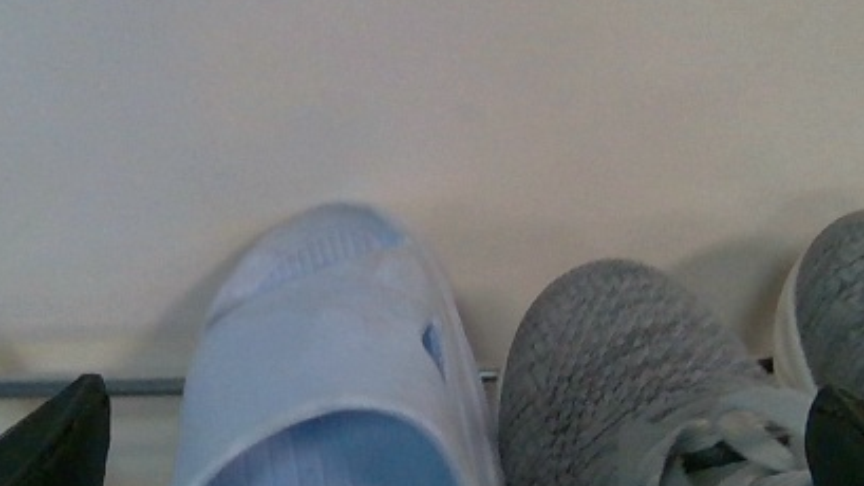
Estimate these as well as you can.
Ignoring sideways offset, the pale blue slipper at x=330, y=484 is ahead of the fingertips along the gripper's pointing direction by 4.0 in.
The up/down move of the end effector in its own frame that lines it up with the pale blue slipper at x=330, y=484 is 4.9 in down.
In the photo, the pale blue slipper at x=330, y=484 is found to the left of the gripper.
